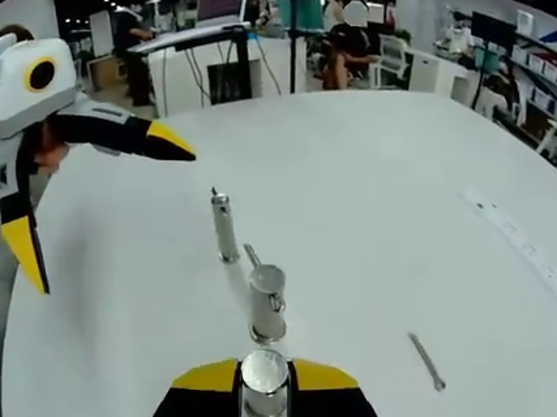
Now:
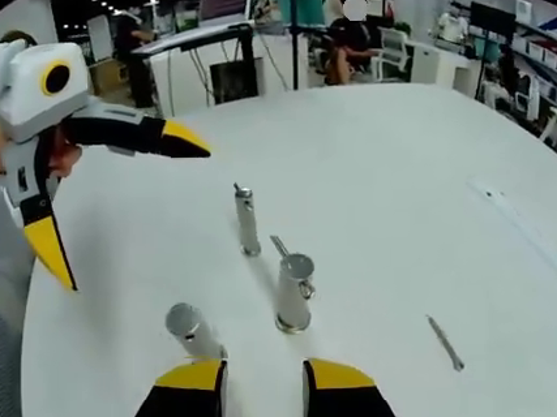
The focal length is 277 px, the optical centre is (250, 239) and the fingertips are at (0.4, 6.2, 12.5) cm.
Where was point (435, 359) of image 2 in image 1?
[416, 376]
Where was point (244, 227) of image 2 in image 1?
[220, 233]
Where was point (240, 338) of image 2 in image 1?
[214, 347]
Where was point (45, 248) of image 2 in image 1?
[19, 247]
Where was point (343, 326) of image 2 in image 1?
[320, 338]
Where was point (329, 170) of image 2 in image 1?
[315, 176]
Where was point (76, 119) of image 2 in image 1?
[62, 116]
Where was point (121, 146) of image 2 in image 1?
[106, 145]
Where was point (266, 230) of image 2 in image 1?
[246, 236]
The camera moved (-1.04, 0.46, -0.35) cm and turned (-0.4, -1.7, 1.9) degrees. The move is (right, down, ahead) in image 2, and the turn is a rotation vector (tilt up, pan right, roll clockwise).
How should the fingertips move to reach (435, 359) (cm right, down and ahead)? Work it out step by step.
In image 1: (416, 376)
Lens distortion: significant, but it mostly cancels in the depth
Without the rotation = (416, 376) rotated by (0.4, 1.7, -1.9) degrees = (431, 370)
Disparity in y = 370 - 359 = 11 px
Pixels from centre = 370 - 239 = 131 px
Depth = (focal length × move down - pixels from centre × move ahead) / disparity = (277 × 0.46 - 131 × (-0.35)) / 11 = (127.42 - (-45.85)) / 11 = 173.27 / 11 = 15.8 cm
Right of the camera ≈ 13.7 cm
Down from the camera ≈ 9.0 cm
From the fingertips = (right, down, depth) - fingertips = (13.7, 9.0, 15.8) - (0.4, 6.2, 12.5) = (13.3, 2.8, 3.3) cm
Would the fingertips close on that exact spot? no
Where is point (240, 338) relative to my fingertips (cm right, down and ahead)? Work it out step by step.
In image 1: (214, 347)
Lens distortion: too large to triangulate
Estimated depth ≈ 18.9 cm
Right of the camera ≈ -0.7 cm
Down from the camera ≈ 7.1 cm
From the fingertips = (right, down, depth) - fingertips = (-0.7, 7.1, 18.9) - (0.4, 6.2, 12.5) = (-1.1, 0.9, 6.4) cm
Would the fingertips close on that exact spot? no
